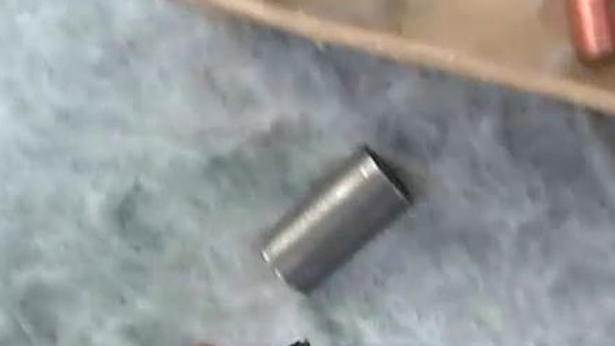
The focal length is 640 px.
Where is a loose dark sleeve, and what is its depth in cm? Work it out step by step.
Location: (334, 219)
Edges: (311, 188), (361, 246)
Size in the image = √((361 − 311)² + (246 − 188)²) = 77 px
Physical size ≈ 1.8 cm
Distance = focal length × physical size ÷ size in the image = 640 × 1.8 ÷ 77 = 15.0 cm
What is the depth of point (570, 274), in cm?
14.8
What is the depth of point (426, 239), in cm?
15.4
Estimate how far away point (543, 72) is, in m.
0.145
